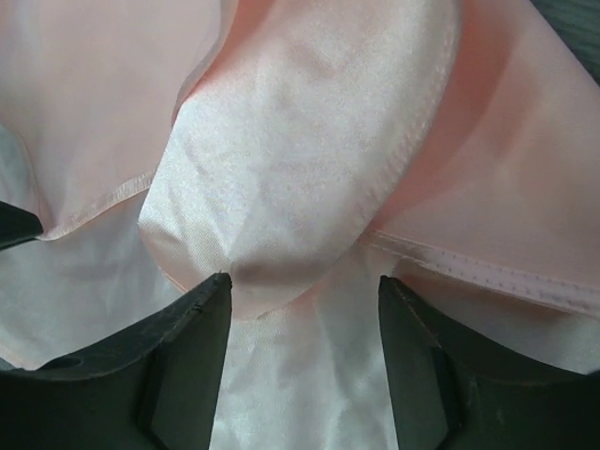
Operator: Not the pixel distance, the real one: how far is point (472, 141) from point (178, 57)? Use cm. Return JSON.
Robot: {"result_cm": 14.0}
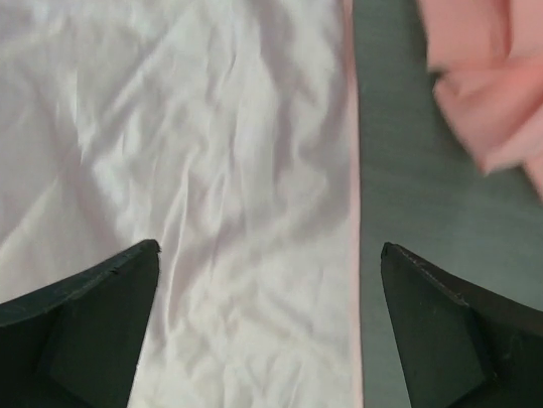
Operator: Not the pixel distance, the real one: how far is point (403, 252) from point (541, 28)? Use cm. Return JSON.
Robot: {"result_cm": 16.4}
